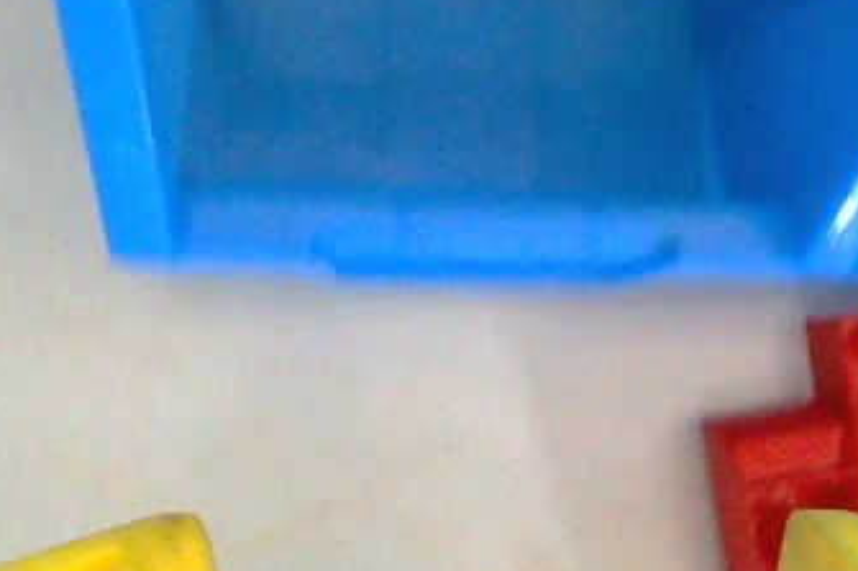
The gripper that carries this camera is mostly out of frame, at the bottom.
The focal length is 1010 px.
From the hand's current position, the blue tray at (129, 62) is to the left.
The camera is separated from the blue tray at (129, 62) by 15.5 cm.
